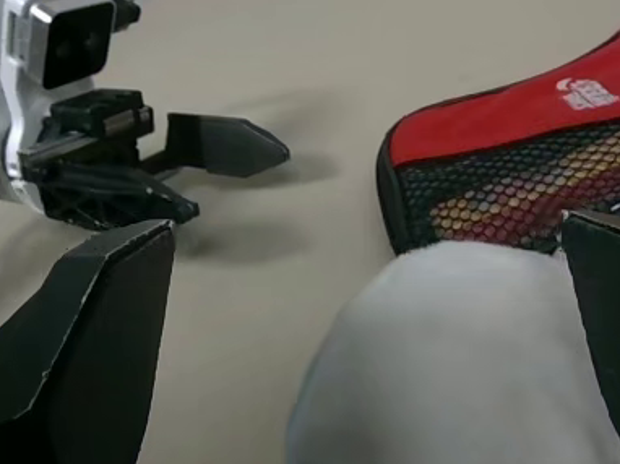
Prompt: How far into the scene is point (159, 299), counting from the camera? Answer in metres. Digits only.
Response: 0.097

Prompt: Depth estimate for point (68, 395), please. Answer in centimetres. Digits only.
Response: 6.4

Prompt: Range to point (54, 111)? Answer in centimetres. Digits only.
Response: 29.7

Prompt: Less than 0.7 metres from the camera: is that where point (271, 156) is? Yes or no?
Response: Yes

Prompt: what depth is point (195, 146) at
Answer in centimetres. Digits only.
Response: 33.7

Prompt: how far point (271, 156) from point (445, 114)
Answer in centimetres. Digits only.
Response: 8.8

